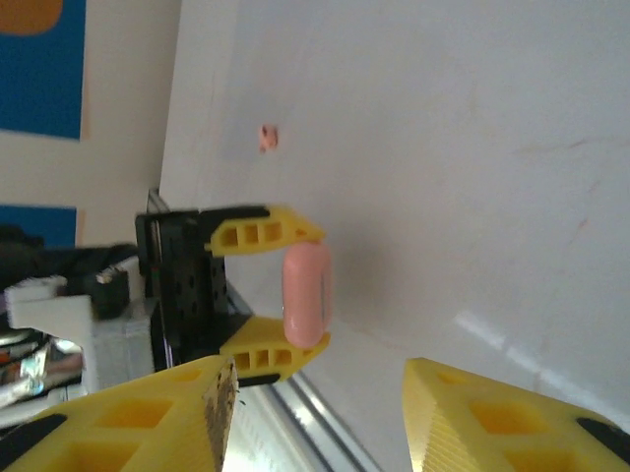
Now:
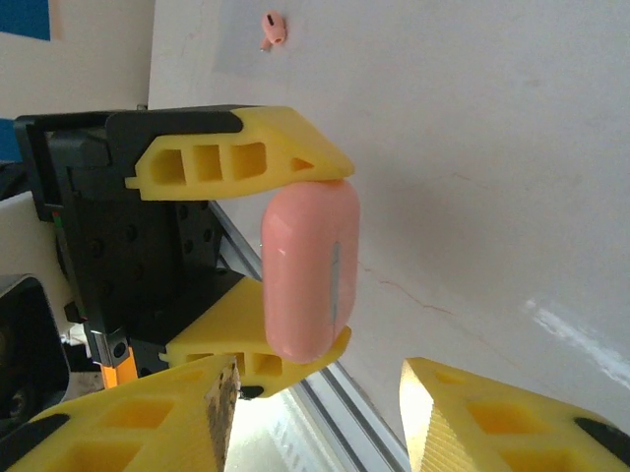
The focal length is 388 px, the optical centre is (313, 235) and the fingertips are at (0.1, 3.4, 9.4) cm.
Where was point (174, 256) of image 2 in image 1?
[208, 302]
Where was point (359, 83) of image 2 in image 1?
[329, 177]
